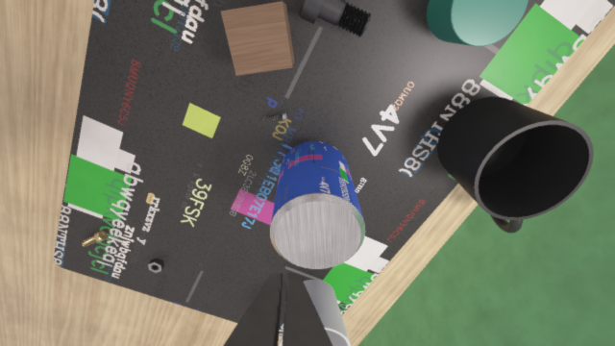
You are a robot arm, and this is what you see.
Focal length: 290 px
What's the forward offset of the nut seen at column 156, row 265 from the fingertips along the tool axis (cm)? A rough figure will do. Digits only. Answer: 19
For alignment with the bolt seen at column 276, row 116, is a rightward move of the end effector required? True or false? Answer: false
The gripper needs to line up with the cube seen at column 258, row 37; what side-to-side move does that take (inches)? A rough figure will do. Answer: 1 to the left
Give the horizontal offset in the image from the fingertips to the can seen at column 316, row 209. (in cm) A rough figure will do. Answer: 2 to the right
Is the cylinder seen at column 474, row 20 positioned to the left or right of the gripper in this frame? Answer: right
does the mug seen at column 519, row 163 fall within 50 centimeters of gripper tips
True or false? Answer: true
